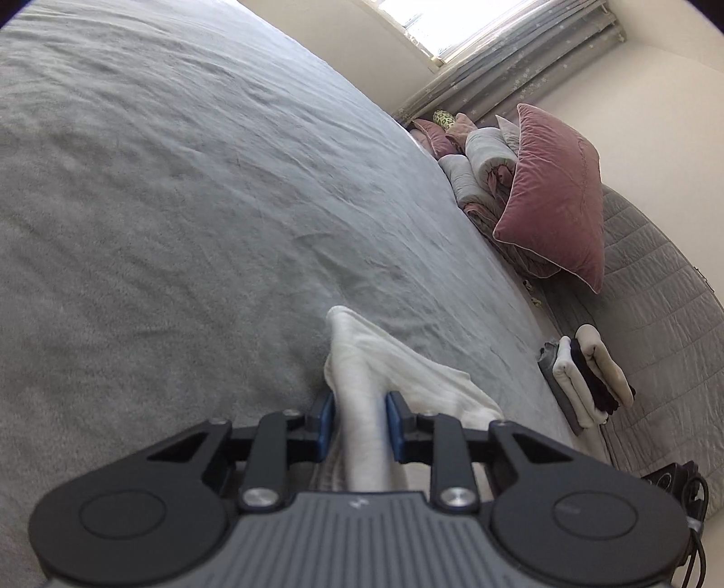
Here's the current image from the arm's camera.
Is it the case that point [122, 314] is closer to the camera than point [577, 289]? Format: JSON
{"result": true}
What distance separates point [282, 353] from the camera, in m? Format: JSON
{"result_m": 0.155}
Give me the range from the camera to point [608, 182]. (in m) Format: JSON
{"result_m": 1.319}
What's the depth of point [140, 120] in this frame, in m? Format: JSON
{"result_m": 0.158}
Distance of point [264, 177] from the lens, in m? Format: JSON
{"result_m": 0.234}
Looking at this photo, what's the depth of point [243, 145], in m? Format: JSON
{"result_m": 0.239}
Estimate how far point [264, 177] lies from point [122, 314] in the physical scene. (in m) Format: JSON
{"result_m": 0.169}
